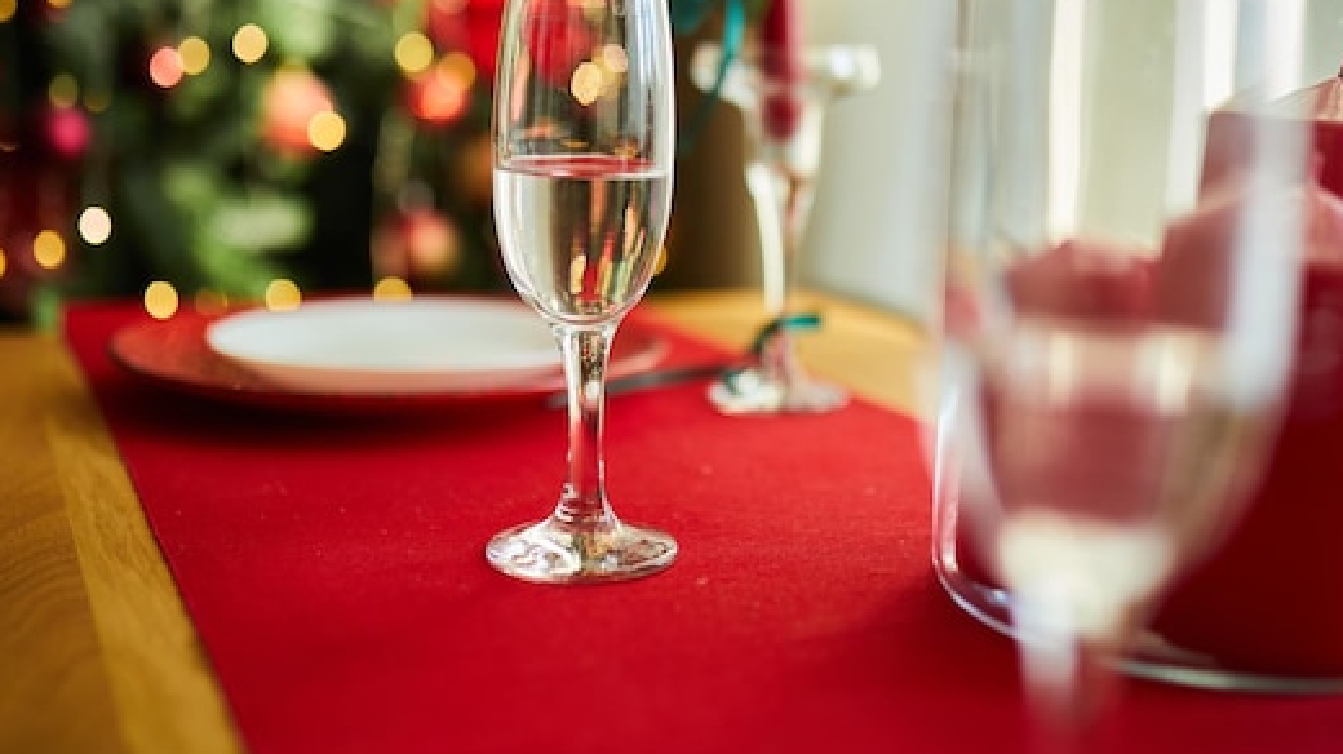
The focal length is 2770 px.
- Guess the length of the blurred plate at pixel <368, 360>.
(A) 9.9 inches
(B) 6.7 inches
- (A) 9.9 inches
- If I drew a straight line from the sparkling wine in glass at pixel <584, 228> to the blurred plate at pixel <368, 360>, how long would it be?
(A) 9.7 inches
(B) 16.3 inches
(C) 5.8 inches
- (B) 16.3 inches
